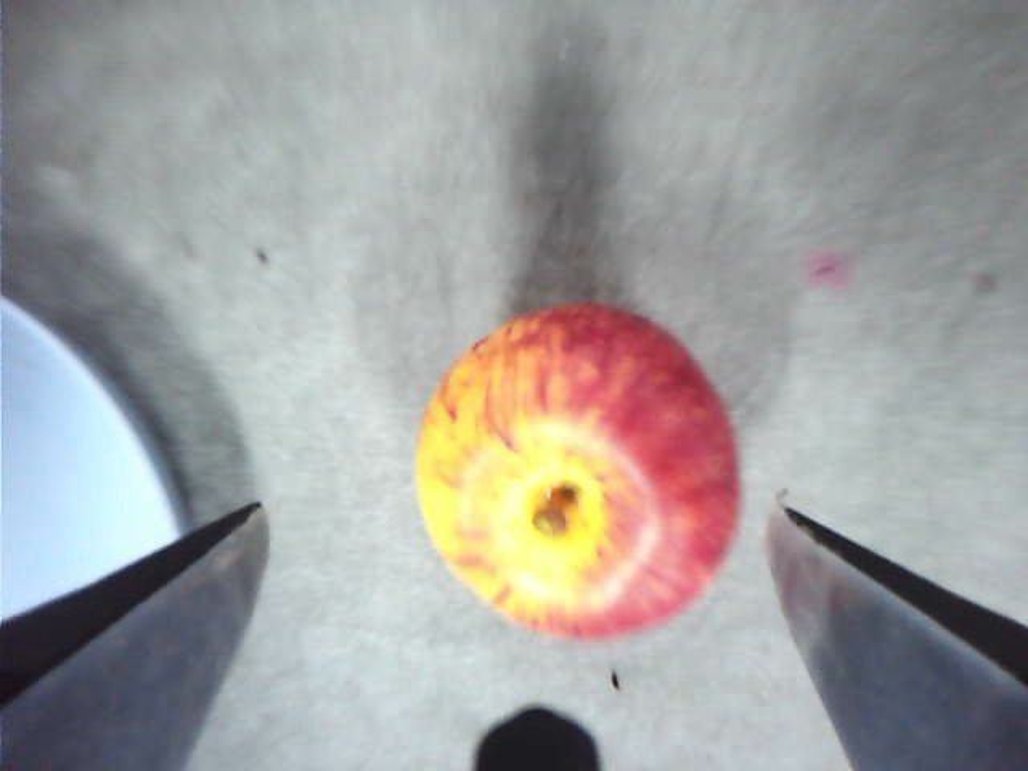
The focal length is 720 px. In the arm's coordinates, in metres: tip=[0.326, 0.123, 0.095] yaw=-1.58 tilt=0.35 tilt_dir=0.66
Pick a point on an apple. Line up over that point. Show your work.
Apple: at (580, 469)
Spot straight below the gripper: (544, 498)
Error right in the picture ≈ 0.008 m
Error up in the picture ≈ 0.007 m
Picture right, in the arm's axes = (cos(yaw), sin(yaw)) = (cos(-1.58), sin(-1.58)) = (-0.009, -1.000)
Picture up, in the arm's axes = (-sin(yaw), cos(yaw)) = (1.000, -0.009)
Move = error right × picture right + error up × picture up = 0.008 × (-0.009, -1.000) + 0.007 × (1.000, -0.009) = (0.007, -0.008) m
Target = tip + move = (0.326, 0.123) + (0.007, -0.008) = (0.333, 0.115) m
Distance to move = √(0.007² + (-0.008)²) = 0.011 m
Already lined up (within 0.02 m)? 0.011 < 0.02, so yes
